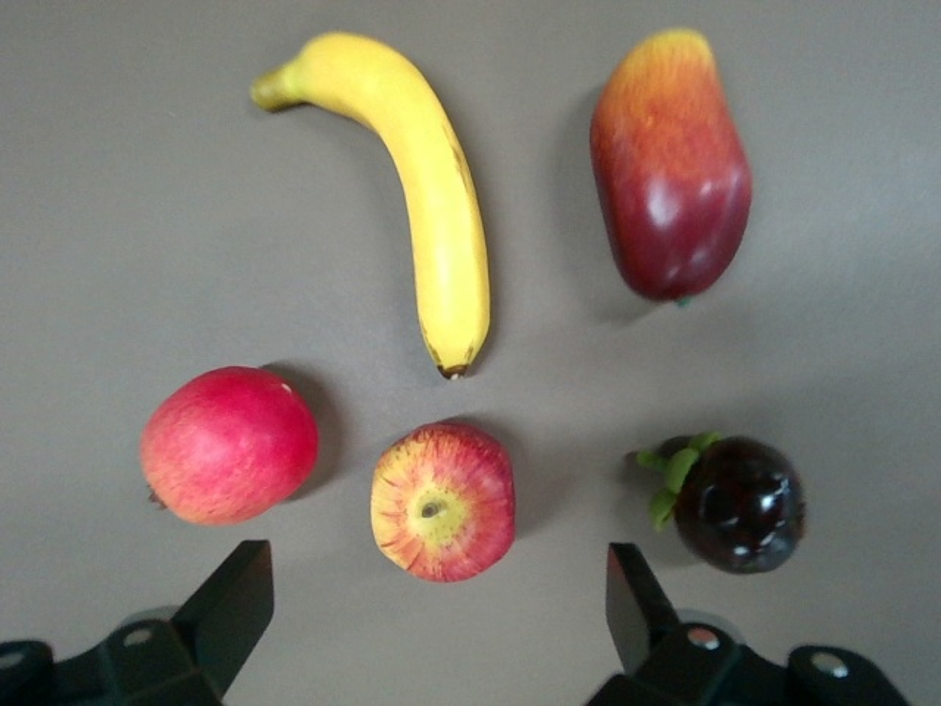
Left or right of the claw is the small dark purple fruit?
For alignment with the small dark purple fruit, the direction of travel is right.
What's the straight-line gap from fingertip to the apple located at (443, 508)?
Distance from the fingertips to the apple located at (443, 508): 86 mm.
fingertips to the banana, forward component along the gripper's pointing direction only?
The remaining forward travel before the fingers are even with the banana is 130 mm.
